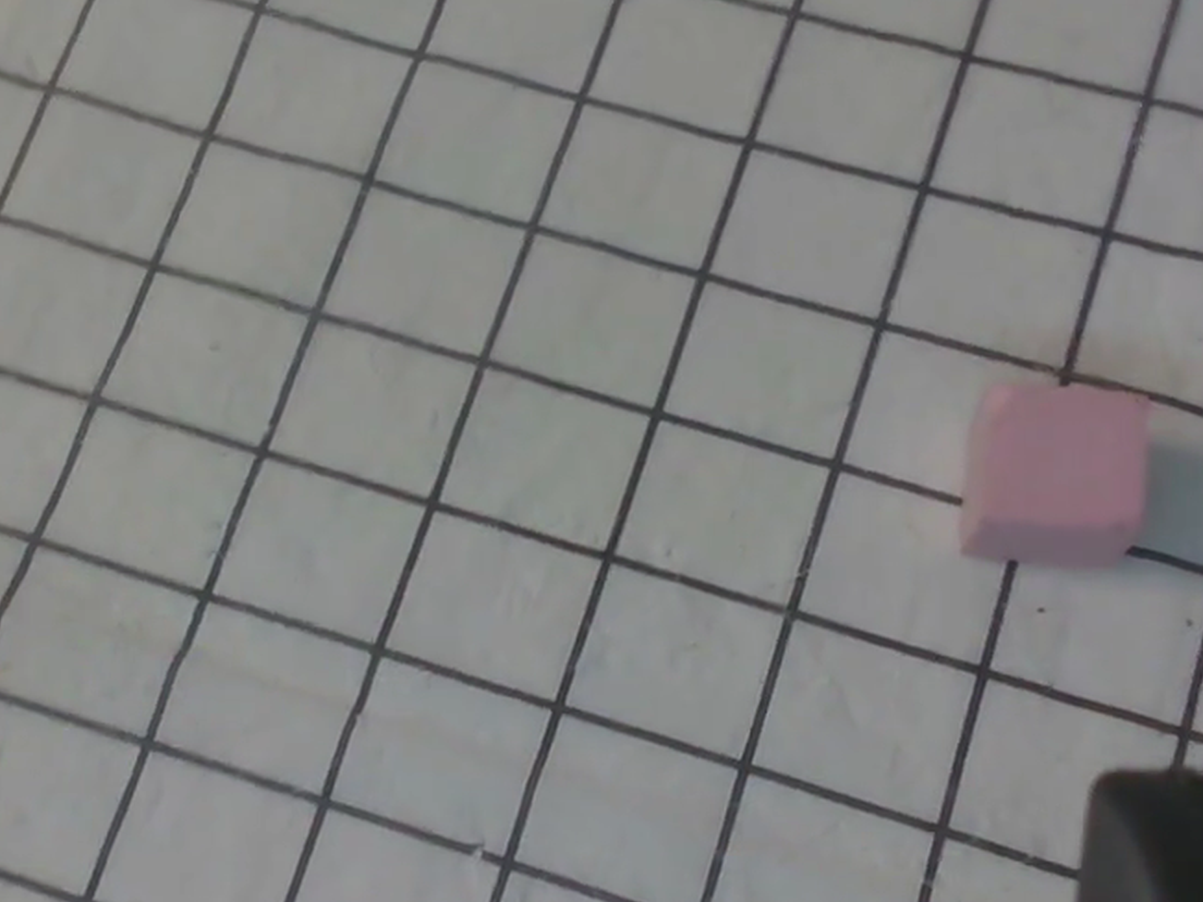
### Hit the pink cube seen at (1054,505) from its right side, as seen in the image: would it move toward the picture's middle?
yes

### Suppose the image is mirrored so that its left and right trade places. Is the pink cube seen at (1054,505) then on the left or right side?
left

